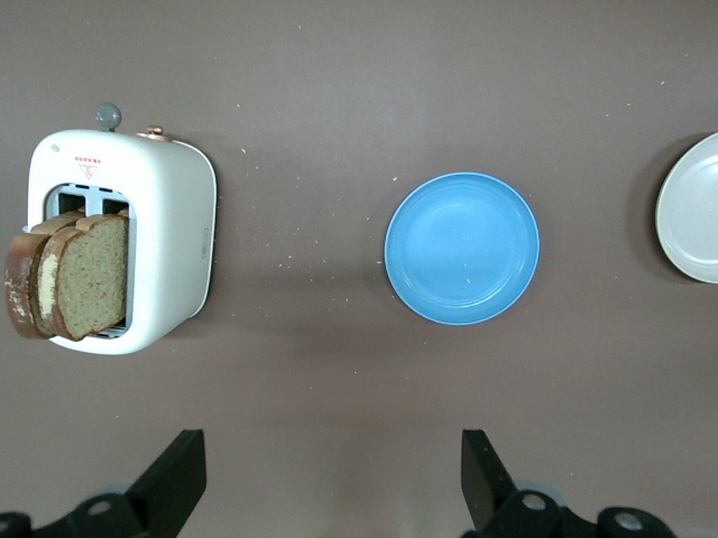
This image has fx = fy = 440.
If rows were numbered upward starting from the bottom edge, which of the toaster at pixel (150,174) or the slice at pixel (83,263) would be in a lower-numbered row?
the slice

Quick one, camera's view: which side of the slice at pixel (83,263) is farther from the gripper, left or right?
left

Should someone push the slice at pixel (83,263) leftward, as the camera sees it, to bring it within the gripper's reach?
no

